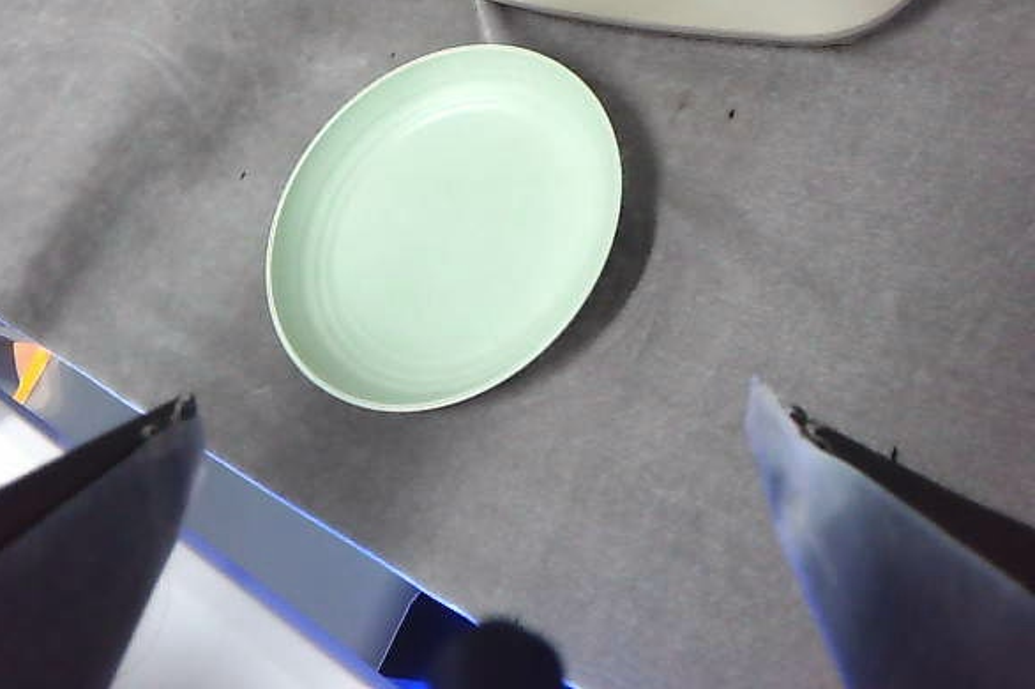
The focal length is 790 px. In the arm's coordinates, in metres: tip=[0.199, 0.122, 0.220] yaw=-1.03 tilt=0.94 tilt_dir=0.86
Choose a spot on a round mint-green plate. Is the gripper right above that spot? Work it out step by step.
Round mint-green plate: pixel (447, 219)
Going straight down, the gripper lands at: (695, 577)
Offset right in the picture: about -0.103 m
Offset up in the picture: about 0.175 m
Picture right, in the arm's axes = (cos(yaw), sin(yaw)) = (cos(-1.03), sin(-1.03)) = (0.515, -0.857)
Picture up, in the arm's axes = (-sin(yaw), cos(yaw)) = (0.857, 0.515)
Move = offset right * picture right + offset up * picture up = -0.103 * (0.515, -0.857) + 0.175 * (0.857, 0.515) = (0.097, 0.178) m
New position = tip + move = (0.199, 0.122) + (0.097, 0.178) = (0.296, 0.300) m
Distance to move = sqrt(0.097^2 + 0.178^2) = 0.203 m
Lined up (within 0.02 m)? 0.203 >= 0.02, so no
